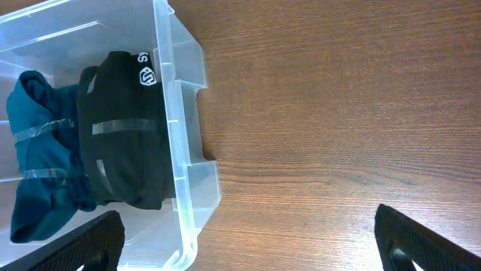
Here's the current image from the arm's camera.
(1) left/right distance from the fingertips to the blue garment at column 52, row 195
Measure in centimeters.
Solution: 25.3 cm to the left.
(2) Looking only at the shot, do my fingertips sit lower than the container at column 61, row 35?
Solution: Yes.
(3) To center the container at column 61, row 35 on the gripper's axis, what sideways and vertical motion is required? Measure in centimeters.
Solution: 22.0 cm to the left / 5.9 cm up.
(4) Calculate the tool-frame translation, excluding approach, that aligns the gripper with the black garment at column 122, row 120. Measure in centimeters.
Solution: 13.2 cm to the left / 2.8 cm down.
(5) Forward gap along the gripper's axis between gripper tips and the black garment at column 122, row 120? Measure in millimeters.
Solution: About 185 mm.
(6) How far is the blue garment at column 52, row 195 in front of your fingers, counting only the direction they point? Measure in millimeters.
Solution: About 190 mm.
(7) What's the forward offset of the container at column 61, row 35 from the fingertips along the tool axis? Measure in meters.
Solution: About 0.248 m.
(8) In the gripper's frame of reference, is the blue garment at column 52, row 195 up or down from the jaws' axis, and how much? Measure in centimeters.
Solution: 14.0 cm down.
